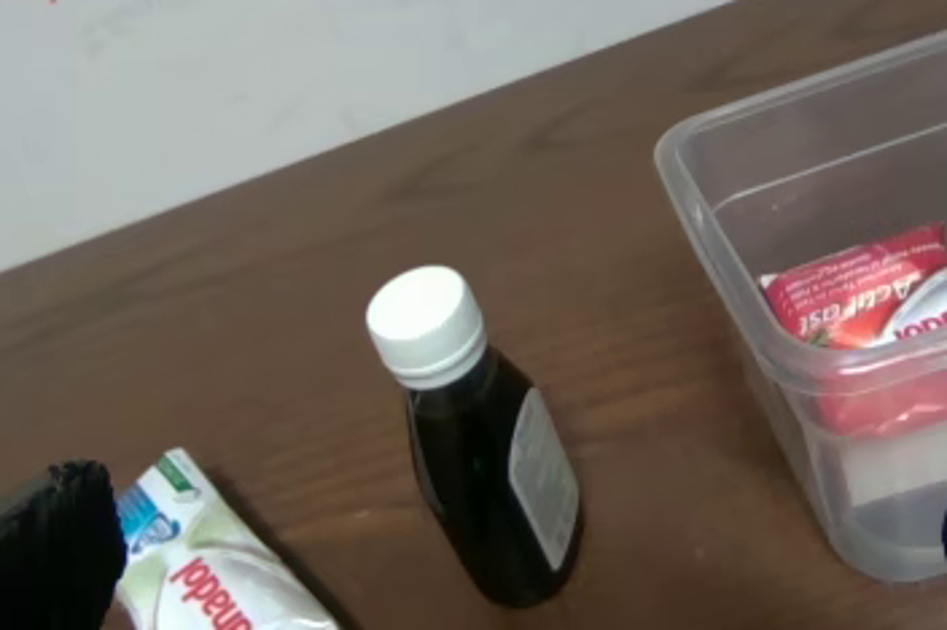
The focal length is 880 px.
Would the fingertips end up short of the white packet if the gripper moved forward exactly 16 cm?
Nope
To keep away from the white cap at (426,313), should the gripper head left or head right?
right
As the image shows it, is the dark bottle left or right of the white packet?
right
